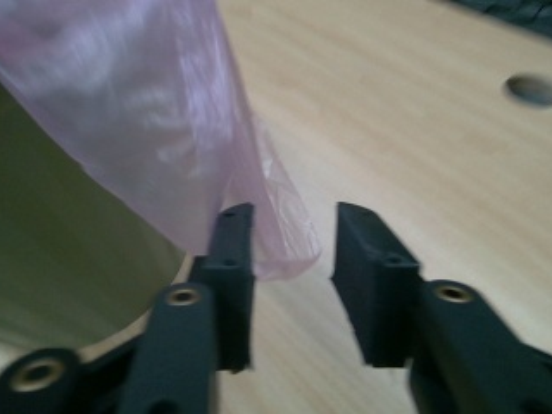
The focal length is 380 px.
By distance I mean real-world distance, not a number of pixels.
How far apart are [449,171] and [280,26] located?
0.859 feet

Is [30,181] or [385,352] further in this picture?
[30,181]

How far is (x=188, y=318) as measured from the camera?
6.2cm

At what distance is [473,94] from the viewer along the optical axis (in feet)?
1.167

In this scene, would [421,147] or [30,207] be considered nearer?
[30,207]

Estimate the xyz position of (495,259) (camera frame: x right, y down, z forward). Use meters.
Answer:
(0.148, 0.036, 0.257)

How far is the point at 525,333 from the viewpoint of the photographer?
228mm

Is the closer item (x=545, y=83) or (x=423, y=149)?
(x=423, y=149)

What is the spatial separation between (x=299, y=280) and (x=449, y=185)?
0.142 meters

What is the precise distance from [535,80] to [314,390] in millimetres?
354

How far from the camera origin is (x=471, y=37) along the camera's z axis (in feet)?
1.348

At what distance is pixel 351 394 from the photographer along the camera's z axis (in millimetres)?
210

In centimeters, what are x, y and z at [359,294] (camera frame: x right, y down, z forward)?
(1.8, 1.9, 8.4)

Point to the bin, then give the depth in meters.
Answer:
(28, 233), 0.151 meters

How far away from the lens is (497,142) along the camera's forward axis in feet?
1.047

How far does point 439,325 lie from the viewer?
62 millimetres

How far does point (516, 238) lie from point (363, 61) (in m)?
0.228

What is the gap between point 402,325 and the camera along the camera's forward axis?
7.7 cm
